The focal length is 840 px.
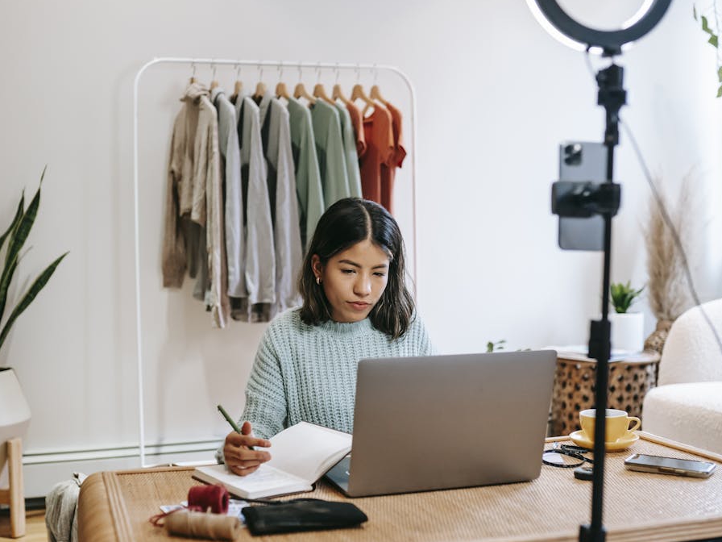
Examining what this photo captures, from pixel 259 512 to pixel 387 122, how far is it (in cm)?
216

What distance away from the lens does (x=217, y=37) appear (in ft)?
10.9

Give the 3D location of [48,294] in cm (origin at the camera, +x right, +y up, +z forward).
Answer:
(-117, -9, 317)

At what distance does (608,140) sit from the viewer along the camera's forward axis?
35.3 inches

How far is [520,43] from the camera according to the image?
12.3ft

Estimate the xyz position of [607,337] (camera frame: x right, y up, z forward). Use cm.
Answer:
(27, -7, 91)

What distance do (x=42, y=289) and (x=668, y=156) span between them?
9.39 ft

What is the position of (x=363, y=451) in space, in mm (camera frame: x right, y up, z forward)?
(4, -281, 1308)

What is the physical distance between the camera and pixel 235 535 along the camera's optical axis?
3.79ft

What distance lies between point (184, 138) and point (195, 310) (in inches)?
26.4

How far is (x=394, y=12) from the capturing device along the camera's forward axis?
355cm

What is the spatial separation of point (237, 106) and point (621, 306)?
1.85 metres

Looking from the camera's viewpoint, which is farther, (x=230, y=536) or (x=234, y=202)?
(x=234, y=202)

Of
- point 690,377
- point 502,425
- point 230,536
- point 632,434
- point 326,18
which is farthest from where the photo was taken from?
point 326,18

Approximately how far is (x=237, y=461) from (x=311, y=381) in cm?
42

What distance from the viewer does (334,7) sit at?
3.47m

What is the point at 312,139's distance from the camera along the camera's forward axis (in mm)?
3081

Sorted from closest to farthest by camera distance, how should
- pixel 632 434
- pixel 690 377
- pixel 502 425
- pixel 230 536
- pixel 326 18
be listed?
pixel 230 536 < pixel 502 425 < pixel 632 434 < pixel 690 377 < pixel 326 18

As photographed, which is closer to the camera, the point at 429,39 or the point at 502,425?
the point at 502,425

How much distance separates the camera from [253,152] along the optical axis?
3042 mm

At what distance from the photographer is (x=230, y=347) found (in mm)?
3378

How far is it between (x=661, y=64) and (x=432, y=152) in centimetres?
127

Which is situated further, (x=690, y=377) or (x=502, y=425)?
(x=690, y=377)
